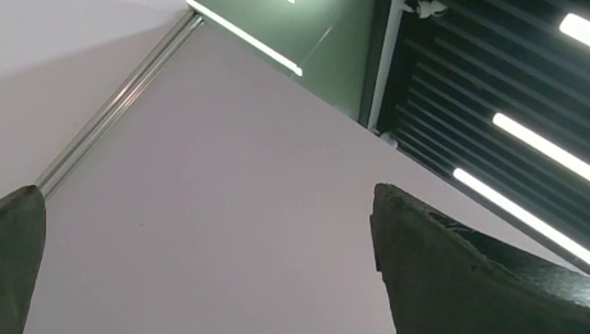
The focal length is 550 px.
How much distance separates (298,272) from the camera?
92.2 cm

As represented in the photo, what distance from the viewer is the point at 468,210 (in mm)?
941

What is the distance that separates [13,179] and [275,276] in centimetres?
47.7

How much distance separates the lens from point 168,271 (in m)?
0.927

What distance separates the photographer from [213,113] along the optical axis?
1.020m

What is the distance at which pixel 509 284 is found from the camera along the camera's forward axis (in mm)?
88

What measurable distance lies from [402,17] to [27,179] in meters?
2.561

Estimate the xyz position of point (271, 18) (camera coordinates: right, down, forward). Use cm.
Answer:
(-13.5, -82.2, 302.5)

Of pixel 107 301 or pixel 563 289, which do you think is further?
pixel 107 301

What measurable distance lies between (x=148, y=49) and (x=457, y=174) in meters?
3.238

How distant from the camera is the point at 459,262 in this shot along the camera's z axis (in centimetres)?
10.2

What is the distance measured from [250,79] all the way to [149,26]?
214mm

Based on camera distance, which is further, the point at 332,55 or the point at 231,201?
the point at 332,55

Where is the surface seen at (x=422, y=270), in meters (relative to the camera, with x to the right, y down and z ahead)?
(0.026, 0.021, 0.120)

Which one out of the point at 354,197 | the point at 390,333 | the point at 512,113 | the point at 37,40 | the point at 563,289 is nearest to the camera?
the point at 563,289

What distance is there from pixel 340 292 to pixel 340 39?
2.513 m

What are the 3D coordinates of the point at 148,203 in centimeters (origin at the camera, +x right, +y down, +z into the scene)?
(-26.4, 6.6, 96.7)

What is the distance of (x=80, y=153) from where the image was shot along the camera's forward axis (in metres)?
0.974

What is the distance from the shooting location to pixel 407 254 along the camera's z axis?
12.7cm

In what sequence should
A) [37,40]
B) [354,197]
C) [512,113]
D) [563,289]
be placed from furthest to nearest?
[512,113]
[354,197]
[37,40]
[563,289]

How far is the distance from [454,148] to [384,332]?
119.65 inches

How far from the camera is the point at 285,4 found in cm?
290.7

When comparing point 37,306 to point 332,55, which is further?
point 332,55
